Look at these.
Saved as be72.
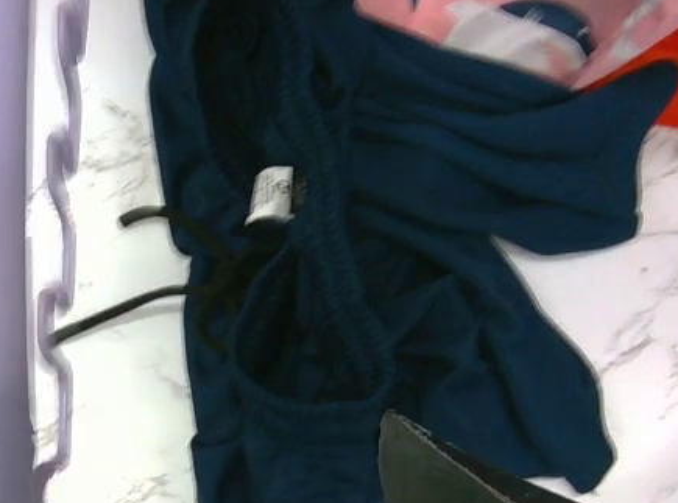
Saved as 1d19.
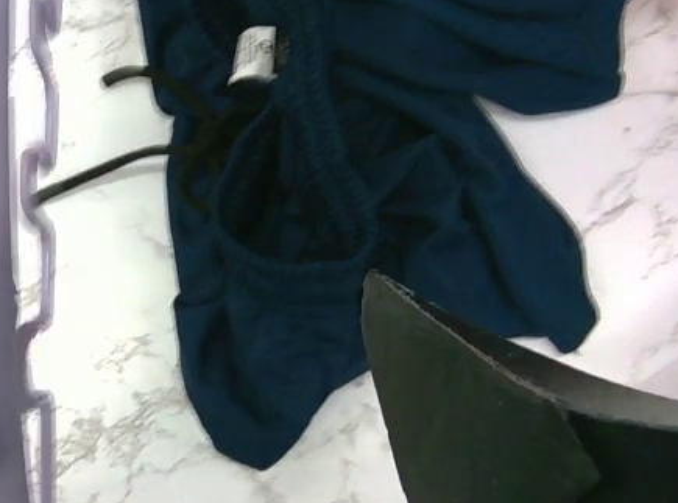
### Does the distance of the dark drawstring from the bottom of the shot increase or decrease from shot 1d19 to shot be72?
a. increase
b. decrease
b

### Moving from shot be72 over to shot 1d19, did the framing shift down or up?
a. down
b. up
a

